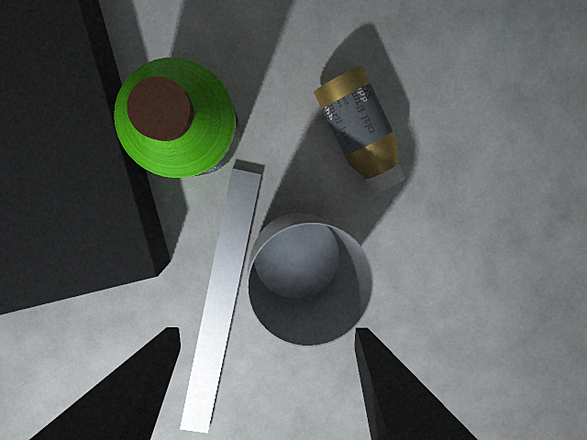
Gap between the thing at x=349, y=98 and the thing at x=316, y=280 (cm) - 4.2 centimeters
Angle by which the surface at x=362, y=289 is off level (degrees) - 90°
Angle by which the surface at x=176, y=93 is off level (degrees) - 0°
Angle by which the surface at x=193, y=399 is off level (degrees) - 0°
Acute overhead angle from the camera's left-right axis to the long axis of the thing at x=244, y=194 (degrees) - 78°
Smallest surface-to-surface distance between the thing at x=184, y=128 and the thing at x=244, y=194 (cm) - 0.6 centimeters
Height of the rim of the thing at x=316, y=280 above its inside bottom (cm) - 9.1 centimeters
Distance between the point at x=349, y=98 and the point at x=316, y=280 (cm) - 15.5 centimeters
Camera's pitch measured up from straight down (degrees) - 9°
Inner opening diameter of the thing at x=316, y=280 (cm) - 8.1 centimeters
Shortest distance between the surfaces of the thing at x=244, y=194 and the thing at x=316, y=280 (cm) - 0.6 centimeters
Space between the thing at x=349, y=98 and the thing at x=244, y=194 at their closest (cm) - 6.7 centimeters
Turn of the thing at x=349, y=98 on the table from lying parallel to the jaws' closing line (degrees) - 62°
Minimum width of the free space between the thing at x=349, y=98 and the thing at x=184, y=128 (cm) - 6.3 centimeters
